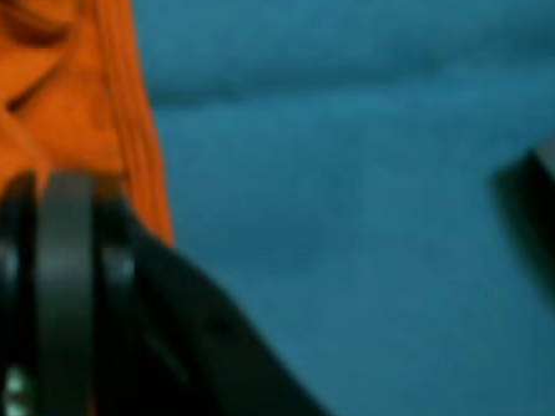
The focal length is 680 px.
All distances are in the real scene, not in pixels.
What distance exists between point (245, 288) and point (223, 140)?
1.51 inches

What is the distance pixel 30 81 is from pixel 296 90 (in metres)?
0.069

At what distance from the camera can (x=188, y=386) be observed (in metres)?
0.076

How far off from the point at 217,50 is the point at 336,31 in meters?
0.029

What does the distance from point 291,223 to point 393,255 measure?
0.025 m

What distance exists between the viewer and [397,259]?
7.11 inches

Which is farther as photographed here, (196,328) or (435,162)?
(435,162)

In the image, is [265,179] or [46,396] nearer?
[46,396]

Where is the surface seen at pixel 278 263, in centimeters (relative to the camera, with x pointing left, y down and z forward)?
(0.1, 1.4, 17.8)

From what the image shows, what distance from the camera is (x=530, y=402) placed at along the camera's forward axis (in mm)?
179

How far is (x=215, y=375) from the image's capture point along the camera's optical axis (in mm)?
73

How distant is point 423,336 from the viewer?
17.9 centimetres

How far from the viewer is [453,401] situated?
0.583 feet

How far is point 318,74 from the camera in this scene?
18.4 cm

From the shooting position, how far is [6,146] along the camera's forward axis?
0.141 m

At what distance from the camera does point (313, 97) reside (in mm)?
183

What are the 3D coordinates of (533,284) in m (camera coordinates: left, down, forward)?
(-0.057, 0.019, 0.182)

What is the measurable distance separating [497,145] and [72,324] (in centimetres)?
12.7

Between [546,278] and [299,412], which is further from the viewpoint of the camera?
[546,278]

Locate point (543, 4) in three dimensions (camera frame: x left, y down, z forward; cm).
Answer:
(-5.9, -4.7, 18.9)

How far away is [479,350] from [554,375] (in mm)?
17
